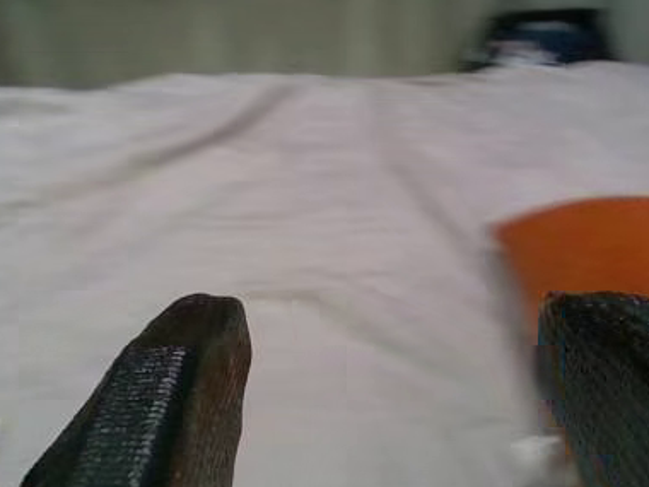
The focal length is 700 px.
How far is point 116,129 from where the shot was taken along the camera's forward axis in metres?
0.95

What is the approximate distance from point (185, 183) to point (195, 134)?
104 mm

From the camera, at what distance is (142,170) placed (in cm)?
86.7

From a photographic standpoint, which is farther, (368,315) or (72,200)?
(72,200)

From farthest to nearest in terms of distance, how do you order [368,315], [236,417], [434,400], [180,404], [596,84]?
[596,84] > [368,315] > [434,400] > [236,417] > [180,404]

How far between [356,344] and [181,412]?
0.52 m

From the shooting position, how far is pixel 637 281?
1.433 feet

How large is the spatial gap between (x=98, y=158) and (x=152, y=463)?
87.4 cm

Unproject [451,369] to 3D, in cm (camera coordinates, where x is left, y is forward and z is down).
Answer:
(-10.0, 53.9, 10.1)

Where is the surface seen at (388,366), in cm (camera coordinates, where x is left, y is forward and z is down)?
(-5.1, 55.0, 10.0)

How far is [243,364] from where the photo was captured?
0.10 m

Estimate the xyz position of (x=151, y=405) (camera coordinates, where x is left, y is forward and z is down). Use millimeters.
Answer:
(17, 68, 16)

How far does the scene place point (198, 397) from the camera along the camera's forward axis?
0.234ft

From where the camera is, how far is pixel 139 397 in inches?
2.73

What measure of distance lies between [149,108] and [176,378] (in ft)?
3.20

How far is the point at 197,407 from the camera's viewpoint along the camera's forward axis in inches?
2.77

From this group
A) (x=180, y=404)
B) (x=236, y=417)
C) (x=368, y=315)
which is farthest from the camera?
(x=368, y=315)

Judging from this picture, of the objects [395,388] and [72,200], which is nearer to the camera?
[395,388]

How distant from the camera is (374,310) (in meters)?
0.61

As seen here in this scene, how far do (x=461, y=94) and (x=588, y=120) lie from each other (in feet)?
0.63

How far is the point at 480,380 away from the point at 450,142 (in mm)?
431

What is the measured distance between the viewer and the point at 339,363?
55.8 cm

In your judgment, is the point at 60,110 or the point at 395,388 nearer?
the point at 395,388
